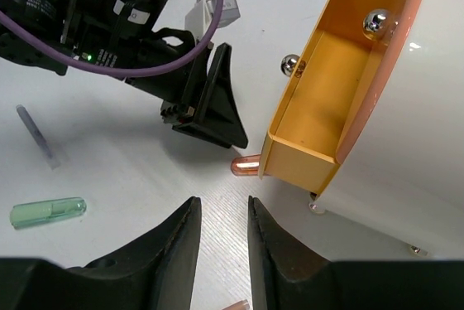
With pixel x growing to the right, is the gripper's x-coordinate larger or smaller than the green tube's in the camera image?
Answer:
larger
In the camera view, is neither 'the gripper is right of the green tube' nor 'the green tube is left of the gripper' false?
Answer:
yes
